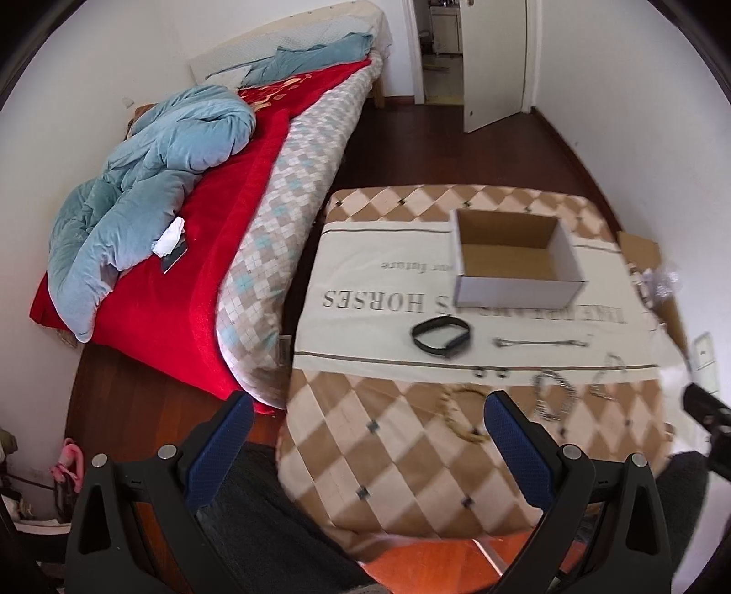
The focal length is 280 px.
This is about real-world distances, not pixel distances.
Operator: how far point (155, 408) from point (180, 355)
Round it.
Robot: roughly 0.68 m
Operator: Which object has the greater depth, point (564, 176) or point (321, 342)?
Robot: point (564, 176)
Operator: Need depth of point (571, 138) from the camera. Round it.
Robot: roughly 1.12 m
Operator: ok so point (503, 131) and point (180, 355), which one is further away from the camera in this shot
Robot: point (503, 131)
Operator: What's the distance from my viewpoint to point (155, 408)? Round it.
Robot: roughly 0.83 m
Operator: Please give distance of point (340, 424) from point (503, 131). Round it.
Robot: roughly 1.96 m
